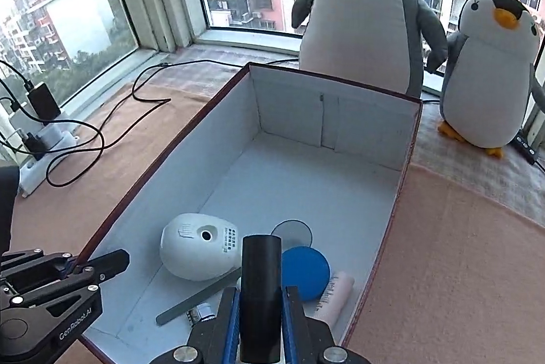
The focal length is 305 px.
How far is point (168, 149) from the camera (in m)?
0.244
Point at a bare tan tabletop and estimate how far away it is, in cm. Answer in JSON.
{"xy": [481, 294], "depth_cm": 23.5}
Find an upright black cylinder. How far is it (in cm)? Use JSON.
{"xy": [261, 294], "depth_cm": 11.2}
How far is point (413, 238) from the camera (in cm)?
27.9
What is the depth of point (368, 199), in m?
0.310
